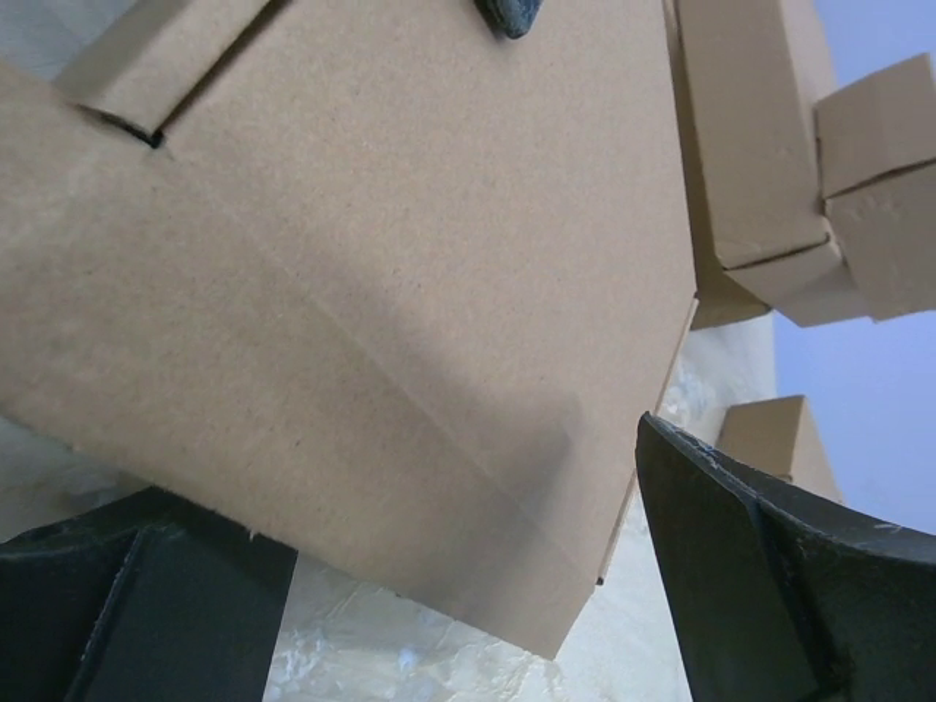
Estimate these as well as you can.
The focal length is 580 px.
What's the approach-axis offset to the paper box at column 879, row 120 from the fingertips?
9.1 inches
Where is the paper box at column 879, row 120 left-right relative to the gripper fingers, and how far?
9.0 inches right
